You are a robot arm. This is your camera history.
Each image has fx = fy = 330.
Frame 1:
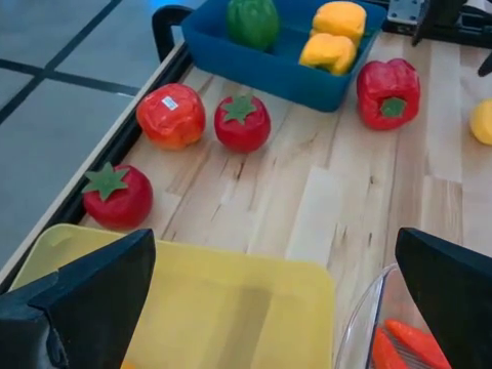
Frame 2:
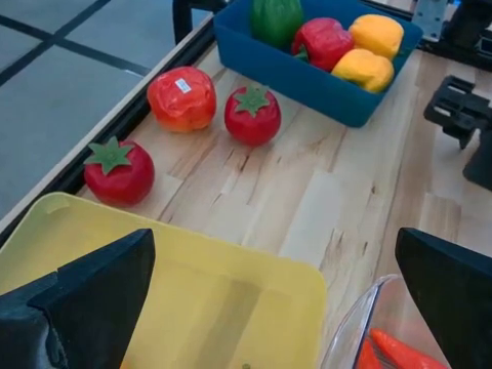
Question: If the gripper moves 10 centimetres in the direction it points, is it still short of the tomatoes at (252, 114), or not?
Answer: yes

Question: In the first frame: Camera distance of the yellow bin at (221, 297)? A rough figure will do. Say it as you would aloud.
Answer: thirty-two centimetres

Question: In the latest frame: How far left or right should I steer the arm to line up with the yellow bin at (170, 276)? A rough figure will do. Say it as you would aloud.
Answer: left by eight centimetres

